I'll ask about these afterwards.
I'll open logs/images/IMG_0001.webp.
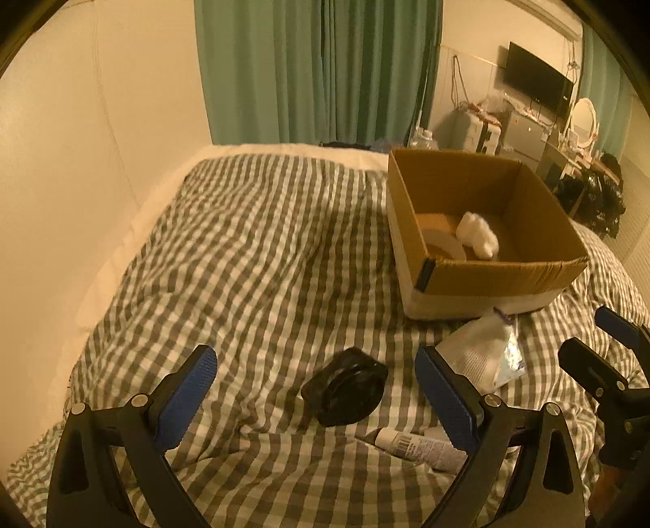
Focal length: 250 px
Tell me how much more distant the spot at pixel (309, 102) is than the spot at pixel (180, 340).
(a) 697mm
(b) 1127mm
(b) 1127mm
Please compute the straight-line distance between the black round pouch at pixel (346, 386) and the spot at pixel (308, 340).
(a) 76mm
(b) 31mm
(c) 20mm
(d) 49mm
(a) 76mm
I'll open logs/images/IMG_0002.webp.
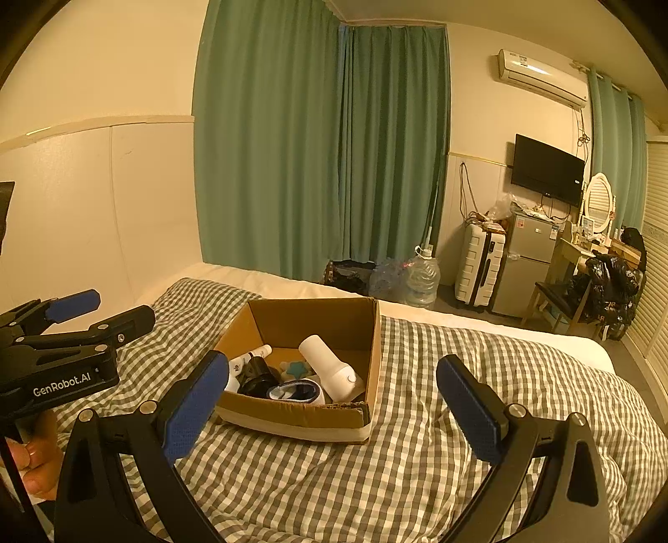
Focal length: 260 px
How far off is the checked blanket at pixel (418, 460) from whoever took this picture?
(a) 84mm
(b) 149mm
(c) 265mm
(c) 265mm
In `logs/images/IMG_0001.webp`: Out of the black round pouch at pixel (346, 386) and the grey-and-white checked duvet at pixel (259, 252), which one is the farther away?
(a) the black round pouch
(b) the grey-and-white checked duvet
(b) the grey-and-white checked duvet
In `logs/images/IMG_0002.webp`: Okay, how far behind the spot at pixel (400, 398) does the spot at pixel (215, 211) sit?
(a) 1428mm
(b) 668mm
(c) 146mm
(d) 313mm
(b) 668mm
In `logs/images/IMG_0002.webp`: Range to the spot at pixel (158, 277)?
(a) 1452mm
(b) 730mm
(b) 730mm
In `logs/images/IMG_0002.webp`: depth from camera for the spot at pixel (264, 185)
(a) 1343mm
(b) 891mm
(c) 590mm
(a) 1343mm
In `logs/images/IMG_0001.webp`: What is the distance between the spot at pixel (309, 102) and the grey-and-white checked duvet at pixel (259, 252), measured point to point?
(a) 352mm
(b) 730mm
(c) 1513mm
(c) 1513mm
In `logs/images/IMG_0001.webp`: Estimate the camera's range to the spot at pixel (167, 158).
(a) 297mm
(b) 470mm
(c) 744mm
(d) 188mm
(b) 470mm
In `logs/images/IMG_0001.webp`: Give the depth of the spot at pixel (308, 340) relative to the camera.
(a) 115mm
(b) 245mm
(b) 245mm
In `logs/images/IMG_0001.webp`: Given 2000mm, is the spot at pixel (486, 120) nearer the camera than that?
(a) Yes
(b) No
(a) Yes
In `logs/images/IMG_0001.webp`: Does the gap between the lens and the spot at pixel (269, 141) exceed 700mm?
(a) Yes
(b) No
(a) Yes
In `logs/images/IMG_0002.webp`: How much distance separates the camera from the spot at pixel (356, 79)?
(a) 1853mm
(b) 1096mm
(a) 1853mm
